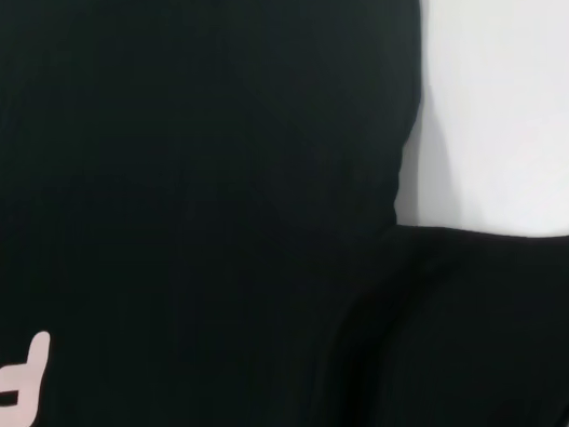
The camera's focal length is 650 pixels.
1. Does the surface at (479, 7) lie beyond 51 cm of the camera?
nope
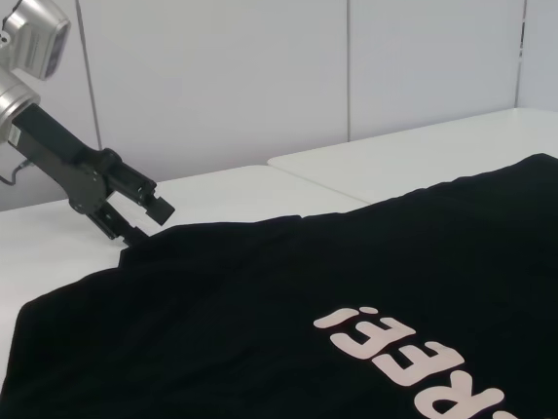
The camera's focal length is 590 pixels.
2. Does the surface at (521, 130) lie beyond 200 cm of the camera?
nope
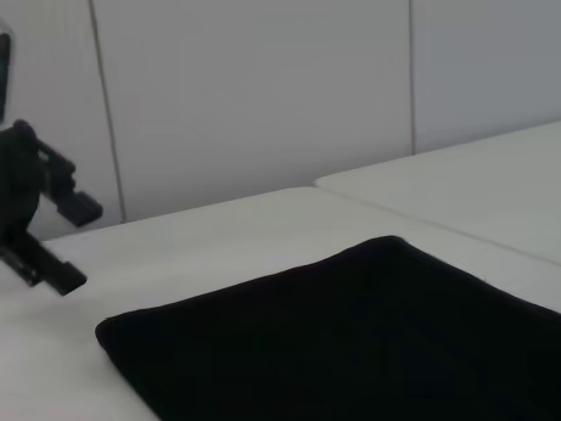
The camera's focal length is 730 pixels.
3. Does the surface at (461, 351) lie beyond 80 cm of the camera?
nope
